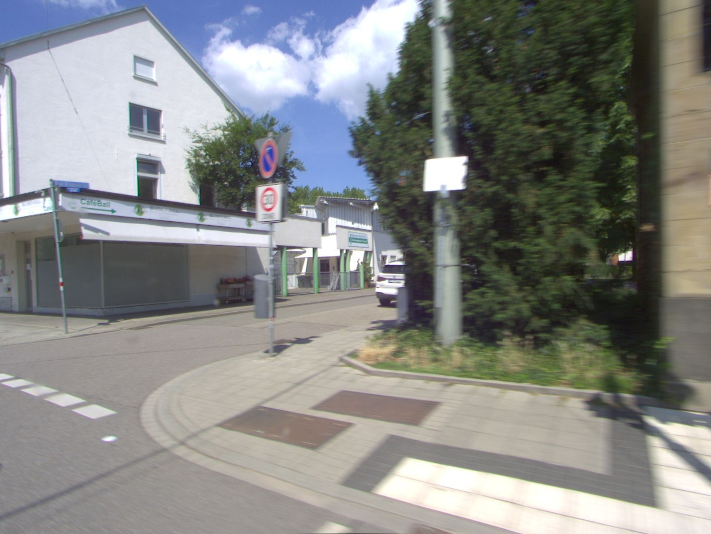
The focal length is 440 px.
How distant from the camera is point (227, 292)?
1818cm

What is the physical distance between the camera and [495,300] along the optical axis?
248 inches

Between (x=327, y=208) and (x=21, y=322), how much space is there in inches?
993

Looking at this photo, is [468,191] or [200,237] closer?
[468,191]

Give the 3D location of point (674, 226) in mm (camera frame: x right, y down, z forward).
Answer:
(3012, -366, 4163)

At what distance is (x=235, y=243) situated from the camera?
16453mm

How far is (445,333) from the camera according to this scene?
6.11 metres

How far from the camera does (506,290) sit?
234 inches

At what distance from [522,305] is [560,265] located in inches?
29.3

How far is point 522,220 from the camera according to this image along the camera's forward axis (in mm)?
5883

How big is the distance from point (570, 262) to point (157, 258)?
47.7ft

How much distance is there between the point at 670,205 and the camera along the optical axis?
4.18 metres

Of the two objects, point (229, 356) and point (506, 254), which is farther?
point (229, 356)

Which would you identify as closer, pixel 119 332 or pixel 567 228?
pixel 567 228

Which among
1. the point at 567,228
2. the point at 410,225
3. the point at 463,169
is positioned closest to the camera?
the point at 567,228

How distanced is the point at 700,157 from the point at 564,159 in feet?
7.24

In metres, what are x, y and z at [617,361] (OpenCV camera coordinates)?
(3.06, 1.07, 5.13)

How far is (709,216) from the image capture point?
4.03 meters

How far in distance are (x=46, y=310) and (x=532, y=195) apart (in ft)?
57.2

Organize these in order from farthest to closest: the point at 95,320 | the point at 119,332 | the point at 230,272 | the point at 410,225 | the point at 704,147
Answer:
the point at 230,272 > the point at 95,320 > the point at 119,332 > the point at 410,225 > the point at 704,147

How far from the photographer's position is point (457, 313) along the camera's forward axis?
616 cm

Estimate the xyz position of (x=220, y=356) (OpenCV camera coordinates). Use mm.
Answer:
(-2404, 1530, 7698)

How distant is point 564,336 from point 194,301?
14.9m
